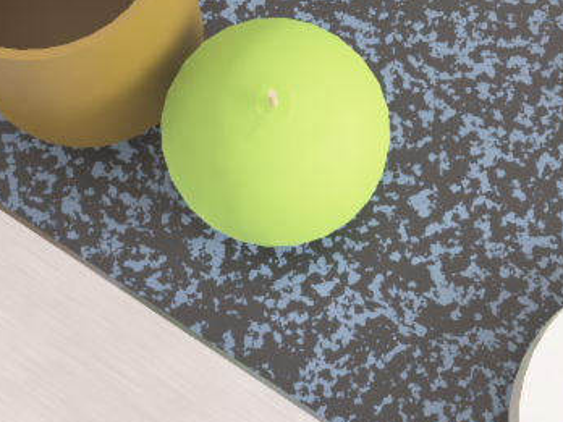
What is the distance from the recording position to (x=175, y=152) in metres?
0.428

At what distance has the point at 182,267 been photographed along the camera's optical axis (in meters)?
0.473

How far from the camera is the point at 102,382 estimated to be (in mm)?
454

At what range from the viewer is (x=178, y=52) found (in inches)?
17.67

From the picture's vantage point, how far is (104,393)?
45.3cm

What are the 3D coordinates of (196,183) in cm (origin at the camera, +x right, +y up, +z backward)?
(-2.7, 0.9, -42.4)

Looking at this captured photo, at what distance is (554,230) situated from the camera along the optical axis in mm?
473

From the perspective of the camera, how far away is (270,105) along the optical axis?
411 mm

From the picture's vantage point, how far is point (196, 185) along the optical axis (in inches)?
16.72

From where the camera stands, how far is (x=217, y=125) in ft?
1.360
